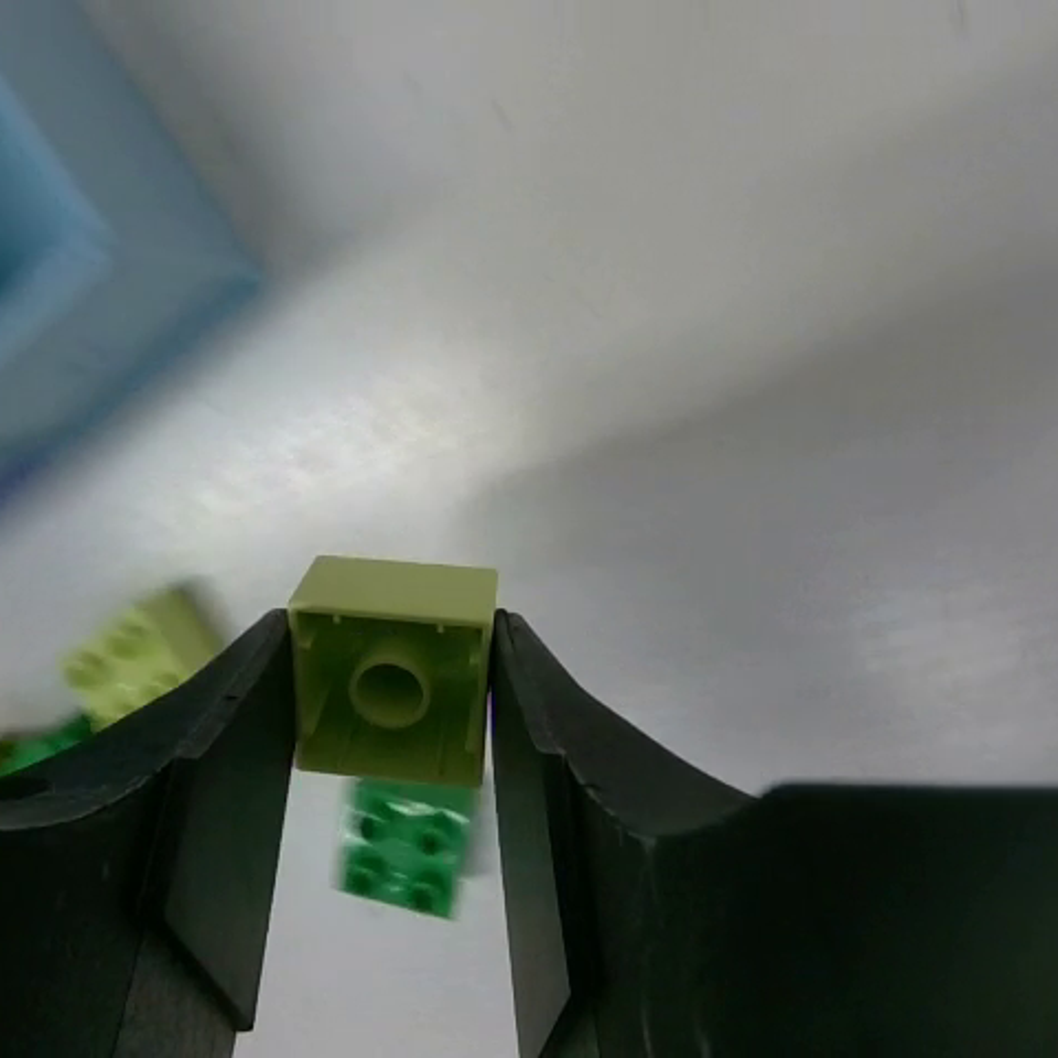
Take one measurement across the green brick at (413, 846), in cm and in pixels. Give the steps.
True size ~ 3.1 cm
Endpoints: (344, 836), (466, 855)
Size in the image = sqrt((466 - 344)**2 + (855 - 836)**2) = 123 px
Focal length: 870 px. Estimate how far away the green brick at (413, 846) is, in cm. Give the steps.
Depth = focal length * true size / size in the image = 870 * 3.1 / 123 = 21.9 cm
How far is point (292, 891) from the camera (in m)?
0.25
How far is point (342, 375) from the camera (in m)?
0.21
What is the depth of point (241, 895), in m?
0.10
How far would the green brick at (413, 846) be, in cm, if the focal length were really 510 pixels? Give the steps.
Depth = focal length * true size / size in the image = 510 * 3.1 / 123 = 12.9 cm
